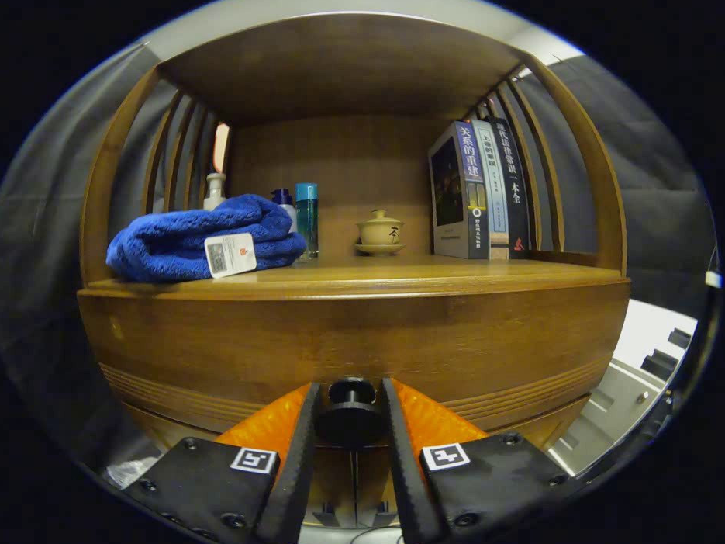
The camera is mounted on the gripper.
Prompt: Tell me whether the cup at x=381, y=230 is closer to the camera than the spot at x=360, y=117. Write 1 for yes and 0 for no.
Response: 1

Prompt: How far does the spot at x=156, y=335 lie from the point of view of this shot?
Response: ~131 mm

Prompt: Camera-to-towel at x=198, y=240 range?
Response: ~162 mm

Prompt: If you stretched a string from the drawer at x=352, y=344 straight to the cup at x=381, y=230, how long would it be?
Response: ~306 mm

Prompt: how far away is the drawer at x=352, y=344 from the camera in this shot
Response: ~136 mm

Prompt: What's the as-the-crow-flies distance from the towel at x=198, y=240 to the spot at x=156, y=335?
Response: ~88 mm

Prompt: Say the depth of the spot at x=552, y=345.
Response: ~143 mm

Prompt: Out of the spot at x=184, y=359 and the spot at x=302, y=97, which one is the farther away?
Response: the spot at x=302, y=97

